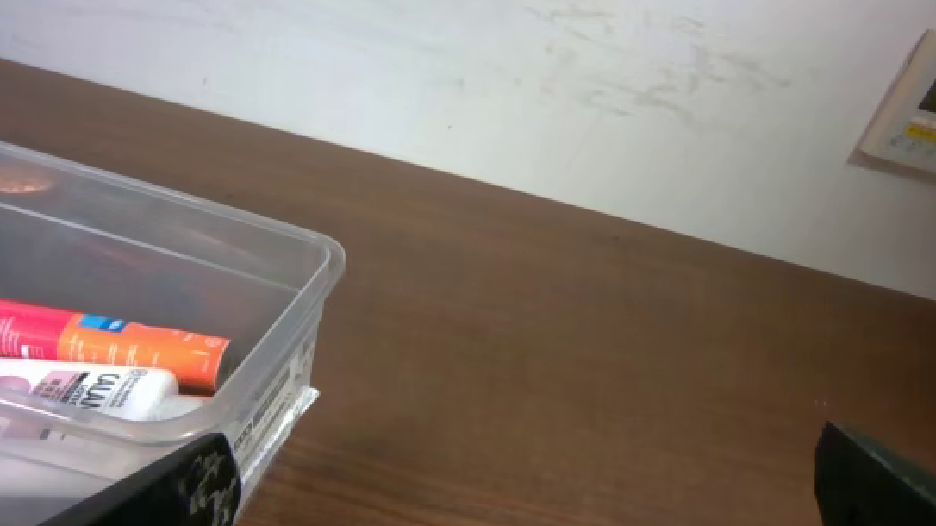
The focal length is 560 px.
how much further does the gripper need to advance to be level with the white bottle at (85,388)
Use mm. 123
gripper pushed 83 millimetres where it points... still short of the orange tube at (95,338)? yes
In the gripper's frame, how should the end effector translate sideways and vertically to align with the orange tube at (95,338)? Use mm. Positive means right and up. [-200, -76]
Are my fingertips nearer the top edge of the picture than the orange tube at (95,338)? no
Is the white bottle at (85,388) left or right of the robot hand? left
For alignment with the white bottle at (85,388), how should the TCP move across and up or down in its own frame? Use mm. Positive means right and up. [-183, -80]
